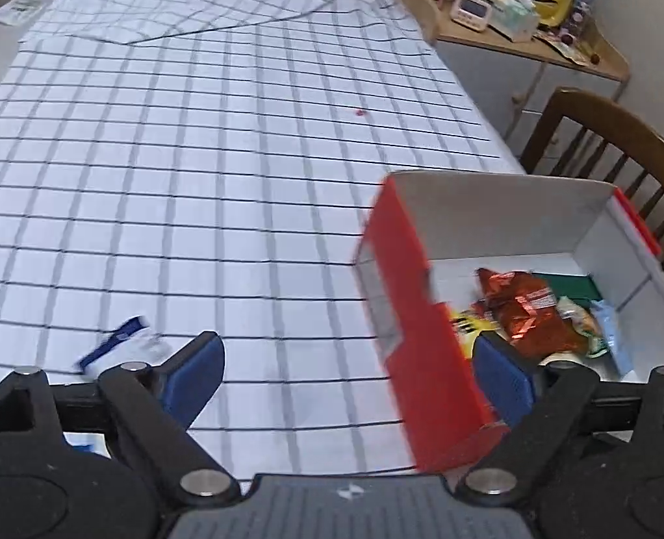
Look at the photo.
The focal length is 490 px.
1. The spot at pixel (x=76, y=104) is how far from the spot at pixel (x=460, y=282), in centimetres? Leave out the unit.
48.0
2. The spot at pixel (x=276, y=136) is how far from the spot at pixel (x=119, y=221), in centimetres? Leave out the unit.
21.5
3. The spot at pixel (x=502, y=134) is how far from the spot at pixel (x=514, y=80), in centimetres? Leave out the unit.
15.1
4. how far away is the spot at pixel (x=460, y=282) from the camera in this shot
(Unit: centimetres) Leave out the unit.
46.3
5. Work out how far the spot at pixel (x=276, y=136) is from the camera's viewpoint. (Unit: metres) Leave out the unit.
0.545
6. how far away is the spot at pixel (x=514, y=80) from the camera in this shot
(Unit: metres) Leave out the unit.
0.938
